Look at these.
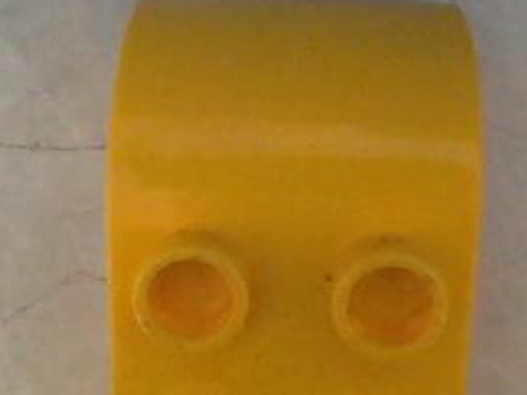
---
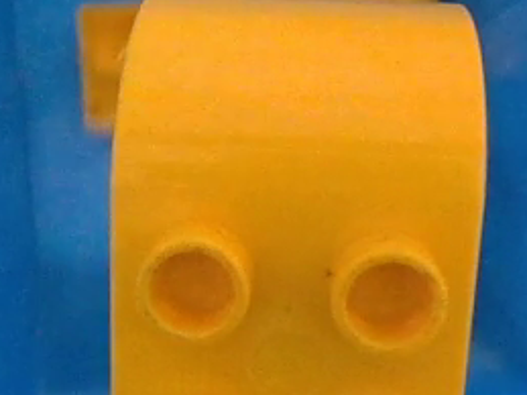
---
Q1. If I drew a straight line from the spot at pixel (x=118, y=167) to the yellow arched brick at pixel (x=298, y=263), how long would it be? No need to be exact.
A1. 2 cm

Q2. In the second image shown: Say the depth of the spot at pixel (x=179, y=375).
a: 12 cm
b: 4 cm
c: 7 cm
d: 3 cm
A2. c

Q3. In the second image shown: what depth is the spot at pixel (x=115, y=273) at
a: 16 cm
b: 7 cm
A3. b

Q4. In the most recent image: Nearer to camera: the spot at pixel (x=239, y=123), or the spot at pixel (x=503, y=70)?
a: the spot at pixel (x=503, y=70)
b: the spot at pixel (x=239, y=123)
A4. b

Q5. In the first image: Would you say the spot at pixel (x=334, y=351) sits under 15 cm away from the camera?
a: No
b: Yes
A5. b

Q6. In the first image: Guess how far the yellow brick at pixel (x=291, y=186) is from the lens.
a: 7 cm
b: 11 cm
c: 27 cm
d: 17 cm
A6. a

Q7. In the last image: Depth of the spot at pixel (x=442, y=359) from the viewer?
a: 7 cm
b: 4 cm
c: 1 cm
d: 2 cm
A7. a

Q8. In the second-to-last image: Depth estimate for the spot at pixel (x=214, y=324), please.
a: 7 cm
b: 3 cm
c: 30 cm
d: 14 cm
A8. a

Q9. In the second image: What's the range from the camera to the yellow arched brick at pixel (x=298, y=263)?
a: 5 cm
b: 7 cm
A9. b

